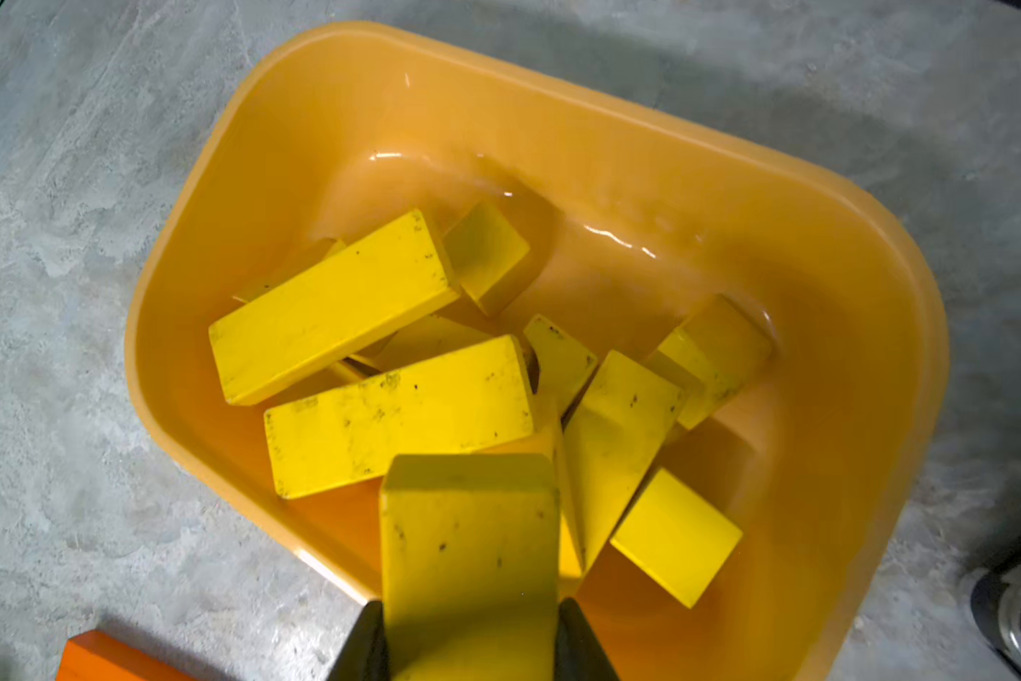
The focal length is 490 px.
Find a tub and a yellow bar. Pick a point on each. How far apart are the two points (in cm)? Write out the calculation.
Tub: at (583, 96), depth ≈ 15.4 cm
Yellow bar: at (469, 559), depth ≈ 7.9 cm
Offset across the image ≈ 11.3 cm
Depth offset = 15.4 - 7.9 = 7.5 cm
Straight-line distance = sqrt(offset across the image^2 + depth offset^2) = sqrt(11.3^2 + 7.5^2) = 13.6 cm
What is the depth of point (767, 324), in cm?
18.5
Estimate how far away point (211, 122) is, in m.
0.265
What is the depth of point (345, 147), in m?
0.234
